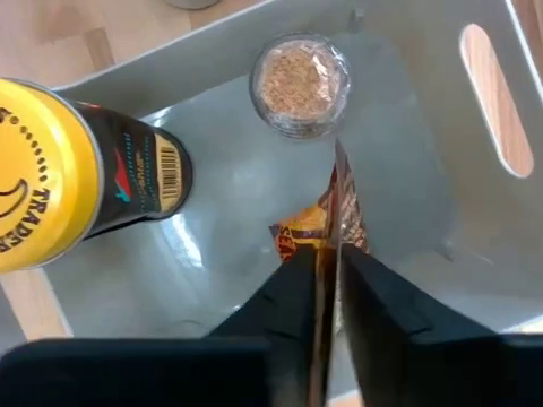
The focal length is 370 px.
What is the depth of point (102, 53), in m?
0.194
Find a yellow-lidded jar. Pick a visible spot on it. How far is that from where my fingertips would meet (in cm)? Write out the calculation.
Where the fingertips would meet: at (333, 263), depth ≈ 10.9 cm
Yellow-lidded jar: at (19, 157), depth ≈ 8.5 cm
Forward = object depth − fingertip depth = 8.5 − 10.9 = -2.4 cm
Right of the fingertips ≈ -7.6 cm
Down from the fingertips ≈ -2.9 cm
Distance = √(forward² + right² + down²) = √((-2.4)² + (-7.6)² + (-2.9)²) = 8.5 cm
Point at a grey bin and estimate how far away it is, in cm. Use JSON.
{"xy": [479, 231], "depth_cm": 16.4}
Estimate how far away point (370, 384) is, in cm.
7.9
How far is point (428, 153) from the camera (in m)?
0.190
